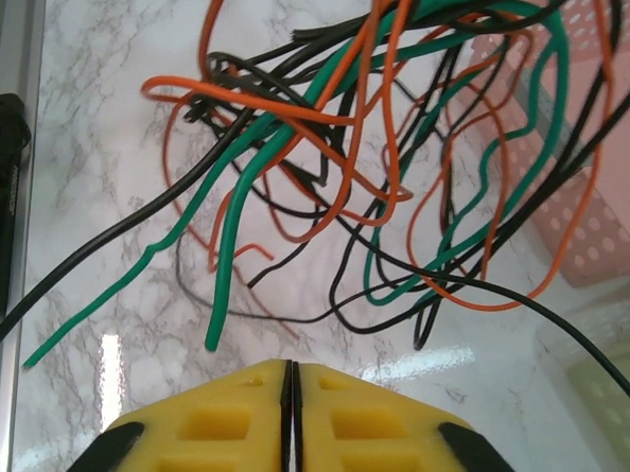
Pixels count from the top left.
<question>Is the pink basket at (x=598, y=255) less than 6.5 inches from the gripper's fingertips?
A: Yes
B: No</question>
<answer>B</answer>
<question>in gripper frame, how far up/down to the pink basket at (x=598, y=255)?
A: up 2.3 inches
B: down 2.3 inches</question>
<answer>B</answer>
